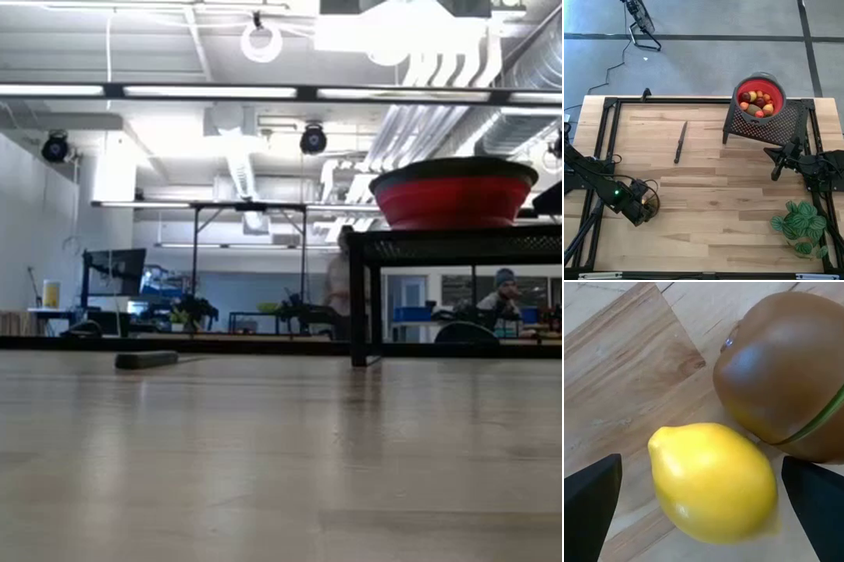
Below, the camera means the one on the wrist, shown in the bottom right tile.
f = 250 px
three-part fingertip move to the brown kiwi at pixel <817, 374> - Right by 30 mm, then up by 44 mm, then back by 23 mm
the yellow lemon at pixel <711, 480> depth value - 84 mm
